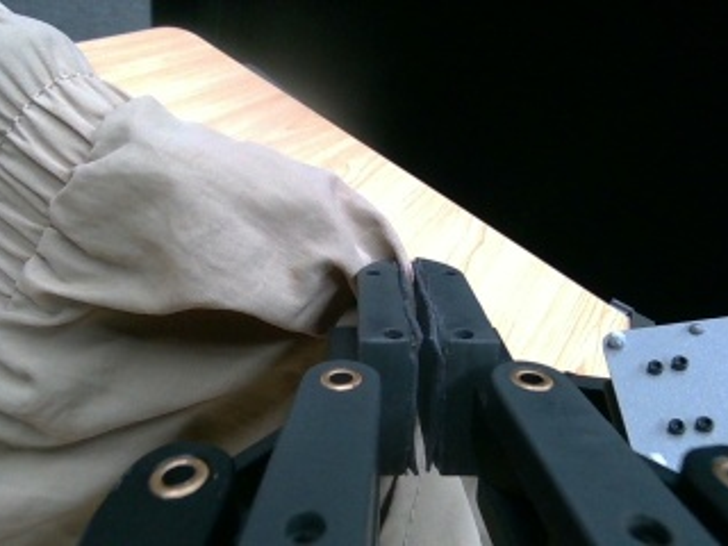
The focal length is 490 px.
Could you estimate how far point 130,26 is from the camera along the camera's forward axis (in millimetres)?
1671

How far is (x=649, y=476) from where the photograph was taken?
5.4cm

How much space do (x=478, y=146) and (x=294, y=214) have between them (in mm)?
628

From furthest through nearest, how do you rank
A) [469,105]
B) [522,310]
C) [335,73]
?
[335,73]
[469,105]
[522,310]

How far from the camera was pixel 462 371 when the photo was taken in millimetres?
81

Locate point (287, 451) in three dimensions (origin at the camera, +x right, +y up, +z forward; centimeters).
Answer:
(-0.9, -2.1, 5.8)

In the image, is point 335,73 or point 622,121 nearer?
point 622,121

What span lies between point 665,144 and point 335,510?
0.629 metres

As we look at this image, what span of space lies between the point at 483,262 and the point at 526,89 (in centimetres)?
35.2

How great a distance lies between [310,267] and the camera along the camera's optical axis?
4.93 inches

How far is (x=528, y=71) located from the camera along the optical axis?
61.6 centimetres

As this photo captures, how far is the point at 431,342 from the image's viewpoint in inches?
3.38

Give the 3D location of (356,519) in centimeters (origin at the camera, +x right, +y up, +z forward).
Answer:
(-0.1, -2.4, 4.8)

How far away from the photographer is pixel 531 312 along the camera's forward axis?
0.360 metres

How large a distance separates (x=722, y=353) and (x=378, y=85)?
0.703 metres

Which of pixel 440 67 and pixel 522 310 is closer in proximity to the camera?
pixel 522 310

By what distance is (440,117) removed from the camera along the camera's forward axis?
0.725 meters

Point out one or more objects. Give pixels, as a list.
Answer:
- cloth (158, 228)
